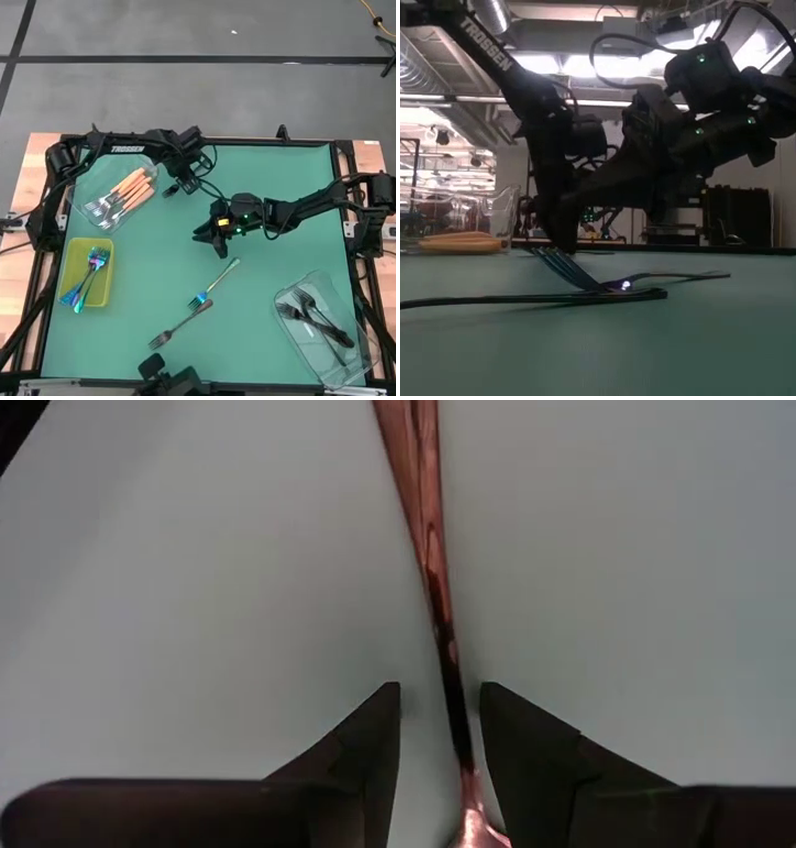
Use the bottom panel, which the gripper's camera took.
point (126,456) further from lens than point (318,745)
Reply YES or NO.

YES

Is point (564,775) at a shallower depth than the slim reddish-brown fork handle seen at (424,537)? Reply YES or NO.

YES

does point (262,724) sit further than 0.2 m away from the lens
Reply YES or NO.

NO

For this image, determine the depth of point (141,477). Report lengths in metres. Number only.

0.096

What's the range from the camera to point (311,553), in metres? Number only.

0.099

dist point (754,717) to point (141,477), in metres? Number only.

0.168

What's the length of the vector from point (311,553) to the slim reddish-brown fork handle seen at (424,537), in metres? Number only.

0.028

